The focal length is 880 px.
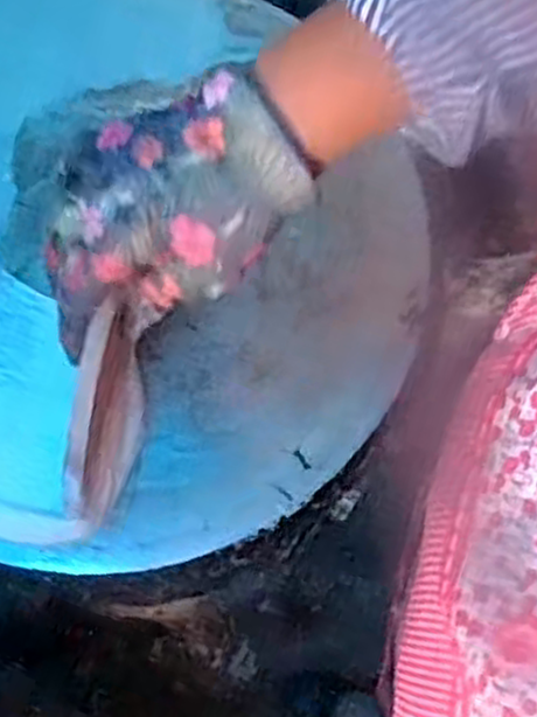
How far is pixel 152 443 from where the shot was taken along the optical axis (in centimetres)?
45.2

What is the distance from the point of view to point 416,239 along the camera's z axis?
0.516 metres

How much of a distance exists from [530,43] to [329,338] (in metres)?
0.183

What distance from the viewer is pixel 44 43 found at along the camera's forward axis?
0.530 meters

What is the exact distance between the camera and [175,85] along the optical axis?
52.7 cm

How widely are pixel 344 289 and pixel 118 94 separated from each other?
0.173m

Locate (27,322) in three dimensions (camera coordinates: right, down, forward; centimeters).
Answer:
(-13.0, -1.9, 46.7)

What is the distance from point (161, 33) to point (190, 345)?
0.657 ft

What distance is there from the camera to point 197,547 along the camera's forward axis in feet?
1.457

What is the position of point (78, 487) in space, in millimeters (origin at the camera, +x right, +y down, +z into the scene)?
(-85, 58, 383)

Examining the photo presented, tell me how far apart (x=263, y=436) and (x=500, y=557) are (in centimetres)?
22.5

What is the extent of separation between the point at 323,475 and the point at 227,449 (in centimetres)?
5.3

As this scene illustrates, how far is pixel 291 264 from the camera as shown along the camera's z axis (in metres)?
0.496

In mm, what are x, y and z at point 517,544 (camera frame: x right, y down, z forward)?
(68, 52, 247)

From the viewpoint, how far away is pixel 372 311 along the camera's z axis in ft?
1.636

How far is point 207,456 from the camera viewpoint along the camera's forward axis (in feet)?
1.495

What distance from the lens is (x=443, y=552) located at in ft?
0.873
